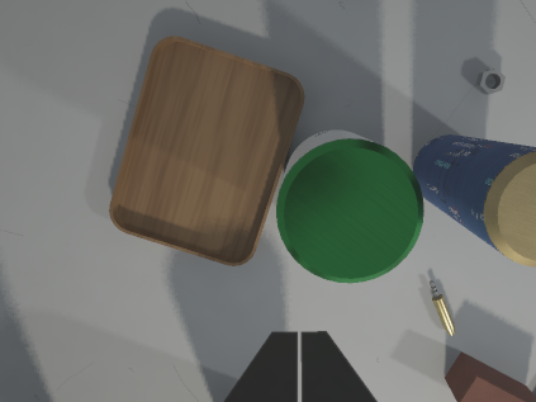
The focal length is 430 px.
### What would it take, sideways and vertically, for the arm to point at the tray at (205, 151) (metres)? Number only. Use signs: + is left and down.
(0.067, -0.017)

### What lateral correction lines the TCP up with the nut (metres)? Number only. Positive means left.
-0.142

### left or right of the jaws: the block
right

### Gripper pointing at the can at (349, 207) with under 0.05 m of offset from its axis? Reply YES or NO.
YES

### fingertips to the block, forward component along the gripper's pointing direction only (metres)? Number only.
0.178

